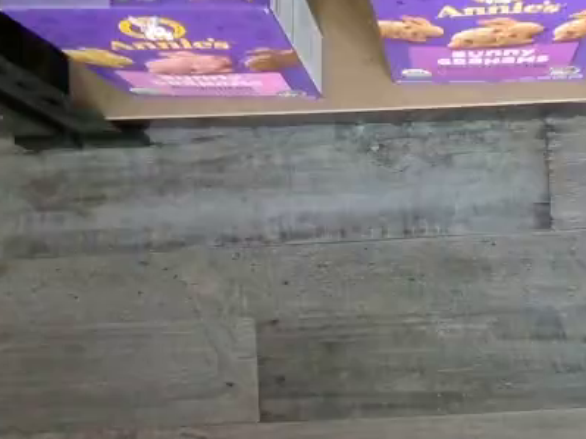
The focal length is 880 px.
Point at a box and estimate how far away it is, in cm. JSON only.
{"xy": [154, 34], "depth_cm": 48.1}
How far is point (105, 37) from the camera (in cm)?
48.8
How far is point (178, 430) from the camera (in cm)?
71.5
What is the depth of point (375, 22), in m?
0.640
